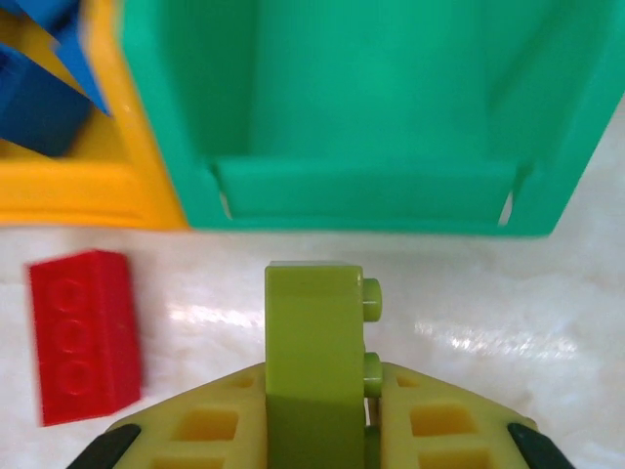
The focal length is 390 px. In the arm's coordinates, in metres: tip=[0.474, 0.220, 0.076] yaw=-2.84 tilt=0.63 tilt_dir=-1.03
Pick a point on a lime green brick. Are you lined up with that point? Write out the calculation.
Lime green brick: pixel (312, 342)
Going straight down, the gripper lands at: (315, 383)
Gap right in the image ≈ 0.003 m
Gap up in the image ≈ 0.012 m
Image right, in the arm's axes = (cos(yaw), sin(yaw)) = (cos(-2.84), sin(-2.84)) = (-0.955, -0.297)
Image up, in the arm's axes = (-sin(yaw), cos(yaw)) = (0.297, -0.955)
Move = gap right * image right + gap up * image up = 0.003 * (-0.955, -0.297) + 0.012 * (0.297, -0.955) = (0.001, -0.012) m
Target = tip + move = (0.474, 0.220) + (0.001, -0.012) = (0.475, 0.208) m
Length of the move = sqrt(0.001^2 + (-0.012)^2) = 0.012 m
Lined up (within 0.02 m)? 0.012 < 0.02, so yes
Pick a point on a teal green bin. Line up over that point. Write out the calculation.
Teal green bin: pixel (390, 199)
Going straight down, the gripper lands at: (315, 383)
Gap right in the image ≈ 0.021 m
Gap up in the image ≈ 0.050 m
Image right, in the arm's axes = (cos(yaw), sin(yaw)) = (cos(-2.84), sin(-2.84)) = (-0.955, -0.297)
Image up, in the arm's axes = (-sin(yaw), cos(yaw)) = (0.297, -0.955)
Move = gap right * image right + gap up * image up = 0.021 * (-0.955, -0.297) + 0.050 * (0.297, -0.955) = (-0.005, -0.054) m
Target = tip + move = (0.474, 0.220) + (-0.005, -0.054) = (0.469, 0.166) m
Length of the move = sqrt((-0.005)^2 + (-0.054)^2) = 0.054 m
Lined up to begin with (within 0.02 m)? 0.054 >= 0.02, so no
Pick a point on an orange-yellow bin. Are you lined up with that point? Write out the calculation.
Orange-yellow bin: pixel (87, 191)
Going straight down, the gripper lands at: (315, 383)
Gap right in the image ≈ -0.083 m
Gap up in the image ≈ 0.057 m
Image right, in the arm's axes = (cos(yaw), sin(yaw)) = (cos(-2.84), sin(-2.84)) = (-0.955, -0.297)
Image up, in the arm's axes = (-sin(yaw), cos(yaw)) = (0.297, -0.955)
Move = gap right * image right + gap up * image up = -0.083 * (-0.955, -0.297) + 0.057 * (0.297, -0.955) = (0.096, -0.030) m
Target = tip + move = (0.474, 0.220) + (0.096, -0.030) = (0.570, 0.190) m
Length of the move = sqrt(0.096^2 + (-0.030)^2) = 0.101 m
Lined up (within 0.02 m)? 0.101 >= 0.02, so no
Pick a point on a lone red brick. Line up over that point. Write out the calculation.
Lone red brick: pixel (83, 332)
Going straight down, the gripper lands at: (315, 383)
Gap right in the image ≈ -0.097 m
Gap up in the image ≈ 0.007 m
Image right, in the arm's axes = (cos(yaw), sin(yaw)) = (cos(-2.84), sin(-2.84)) = (-0.955, -0.297)
Image up, in the arm's axes = (-sin(yaw), cos(yaw)) = (0.297, -0.955)
Move = gap right * image right + gap up * image up = -0.097 * (-0.955, -0.297) + 0.007 * (0.297, -0.955) = (0.095, 0.022) m
Target = tip + move = (0.474, 0.220) + (0.095, 0.022) = (0.569, 0.242) m
Length of the move = sqrt(0.095^2 + 0.022^2) = 0.098 m
Lined up to begin with (within 0.02 m)? 0.098 >= 0.02, so no
